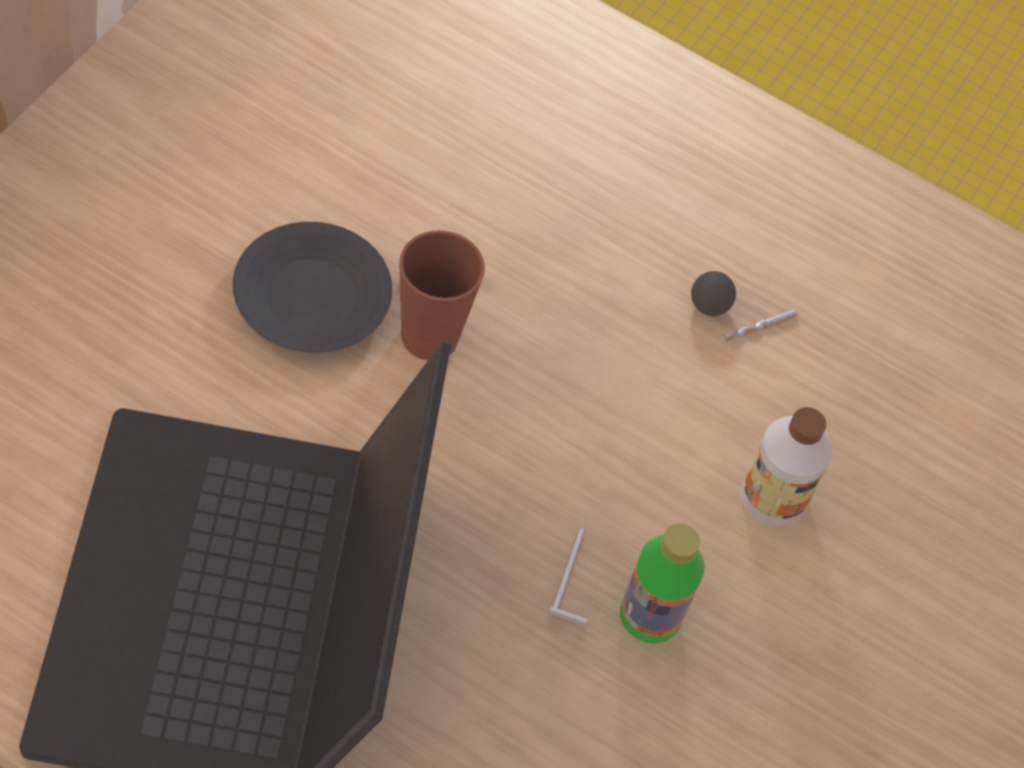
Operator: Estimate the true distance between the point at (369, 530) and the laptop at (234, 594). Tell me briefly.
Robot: Roughly 0.14 m in a straight line.
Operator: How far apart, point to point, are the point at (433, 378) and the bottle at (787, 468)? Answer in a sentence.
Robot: That's roughly 0.33 m.
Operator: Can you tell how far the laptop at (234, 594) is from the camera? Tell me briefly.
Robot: Maybe 1.77 m.
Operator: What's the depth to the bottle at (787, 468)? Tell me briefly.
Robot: Somewhere near 1.81 m.
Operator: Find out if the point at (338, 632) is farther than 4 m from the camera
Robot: nope
